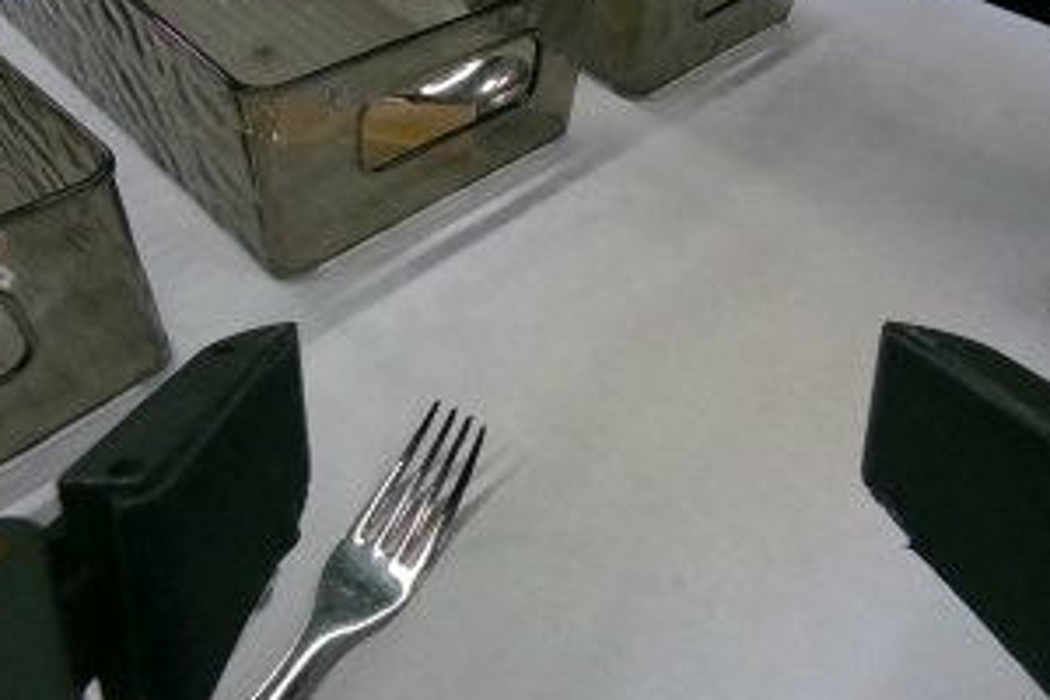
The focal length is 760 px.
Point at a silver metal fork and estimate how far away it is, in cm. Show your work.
Position in the image: (390, 544)
Edges: (330, 561), (400, 608)
Size in the image = √((400 - 330)² + (608 - 561)²) = 84 px
Actual size ≈ 2.2 cm
Depth = focal length × actual size / size in the image = 760 × 2.2 / 84 = 19.9 cm
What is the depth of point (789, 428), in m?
0.246
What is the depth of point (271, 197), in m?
0.235
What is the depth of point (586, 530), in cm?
21.4
